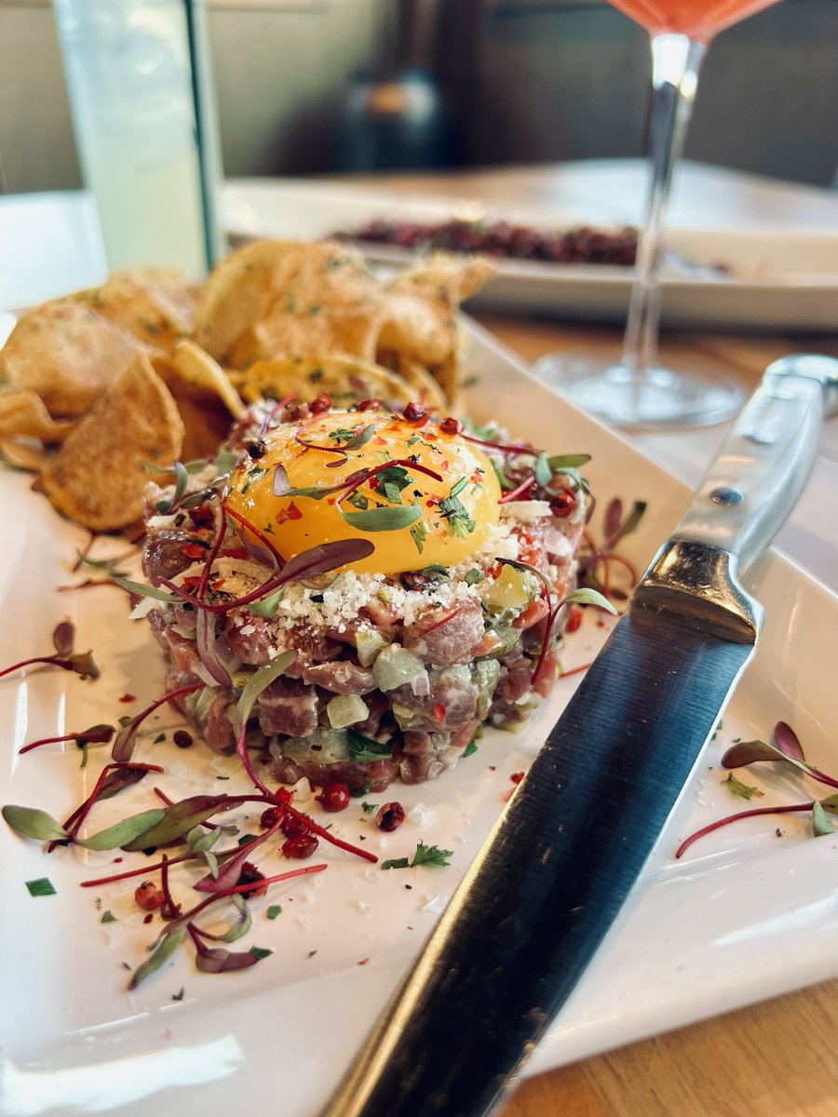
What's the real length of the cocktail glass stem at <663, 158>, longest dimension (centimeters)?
About 8.6 centimeters, I think.
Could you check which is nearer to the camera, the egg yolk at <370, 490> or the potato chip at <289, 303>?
The egg yolk, it seems.
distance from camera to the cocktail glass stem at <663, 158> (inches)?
Estimated at 12.3 inches.
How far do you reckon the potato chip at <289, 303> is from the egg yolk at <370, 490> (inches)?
Straight line: 4.3 inches.
